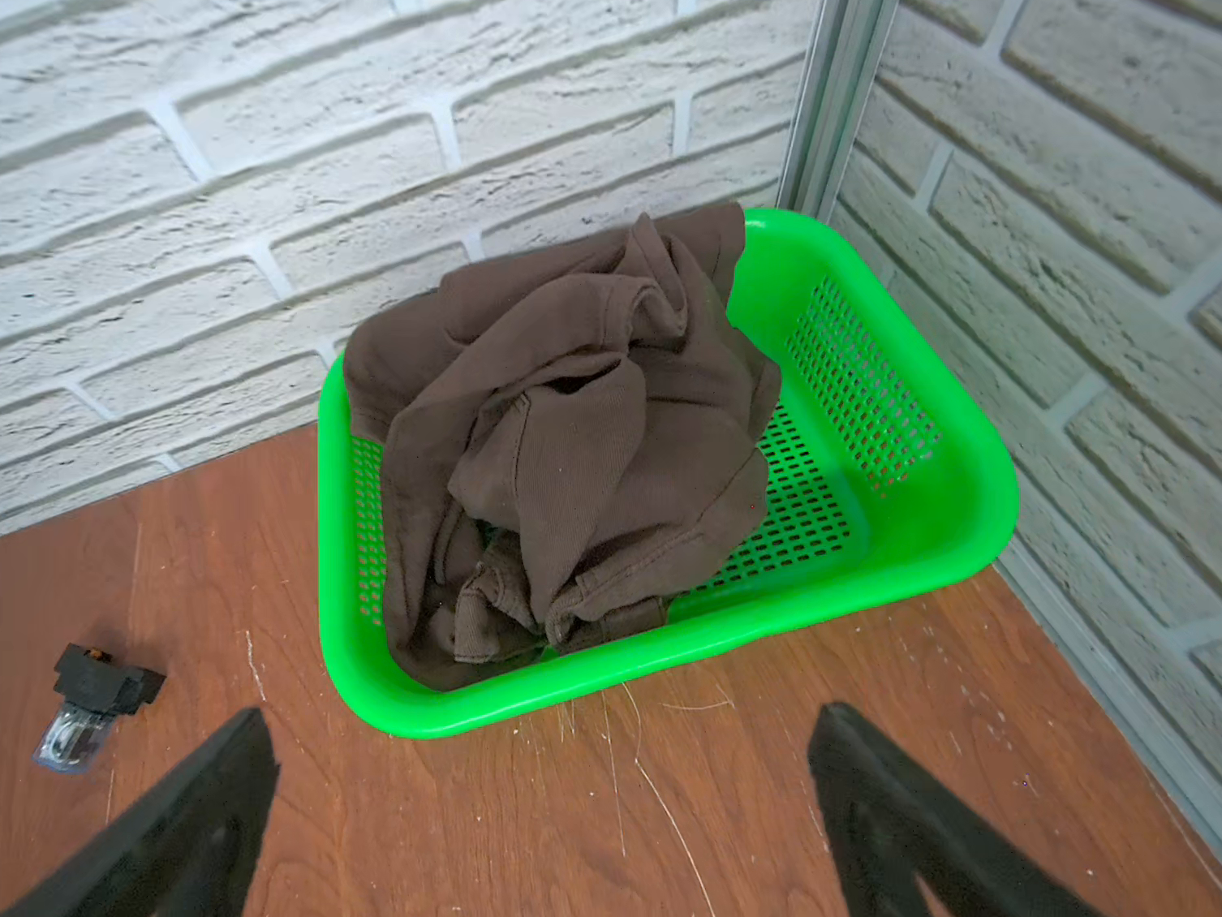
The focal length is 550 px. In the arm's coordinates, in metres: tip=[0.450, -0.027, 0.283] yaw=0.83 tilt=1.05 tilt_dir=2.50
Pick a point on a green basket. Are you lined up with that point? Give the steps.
Green basket: pixel (889, 461)
Spot straight below the gripper: (637, 790)
Error right in the picture: about 0.172 m
Error up in the picture: about 0.164 m
Picture right, in the arm's axes = (cos(yaw), sin(yaw)) = (cos(0.83), sin(0.83)) = (0.675, 0.738)
Picture up, in the arm's axes = (-sin(yaw), cos(yaw)) = (-0.738, 0.675)
Move = error right * picture right + error up * picture up = 0.172 * (0.675, 0.738) + 0.164 * (-0.738, 0.675) = (-0.005, 0.238) m
New position = tip + move = (0.450, -0.027) + (-0.005, 0.238) = (0.445, 0.211) m
Distance to move = sqrt((-0.005)^2 + 0.238^2) = 0.238 m
Lined up (within 0.02 m)? 0.238 >= 0.02, so no
